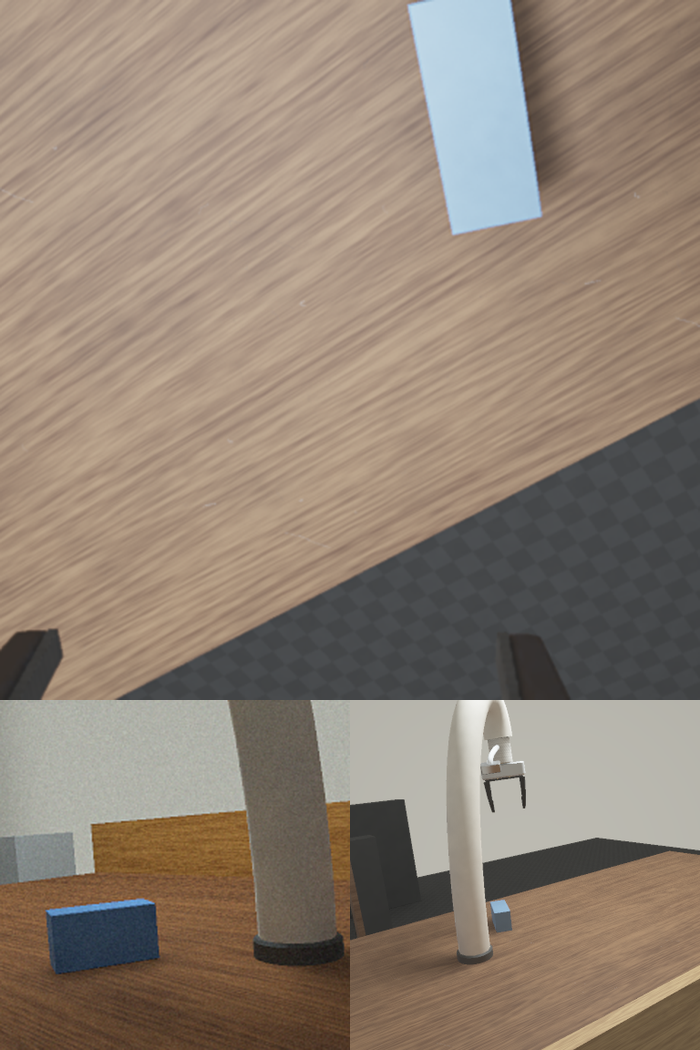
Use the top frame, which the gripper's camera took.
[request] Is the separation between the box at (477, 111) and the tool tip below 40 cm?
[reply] yes
